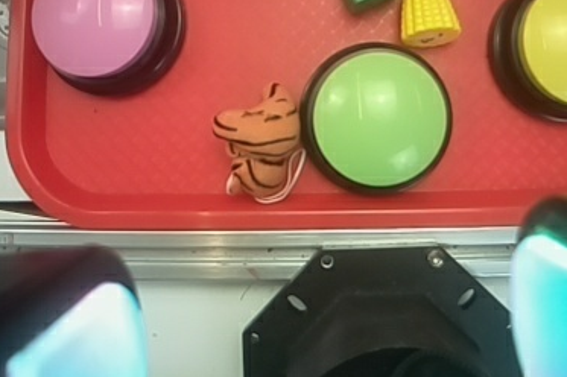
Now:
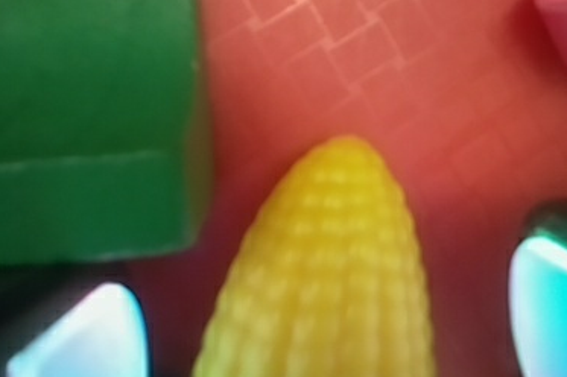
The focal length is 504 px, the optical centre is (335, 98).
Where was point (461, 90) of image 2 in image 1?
out of view
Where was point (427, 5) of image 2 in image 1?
out of view
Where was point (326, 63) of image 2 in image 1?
out of view
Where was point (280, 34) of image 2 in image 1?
out of view
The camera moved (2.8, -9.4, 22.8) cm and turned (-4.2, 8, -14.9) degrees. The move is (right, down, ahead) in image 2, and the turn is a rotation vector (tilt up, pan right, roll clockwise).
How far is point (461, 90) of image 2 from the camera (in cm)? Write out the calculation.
In image 1: out of view, so can't triangulate
Depth by eye ≈ 8.0 cm
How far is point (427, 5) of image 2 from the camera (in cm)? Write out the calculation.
In image 1: out of view, so can't triangulate
Depth by eye ≈ 7.9 cm
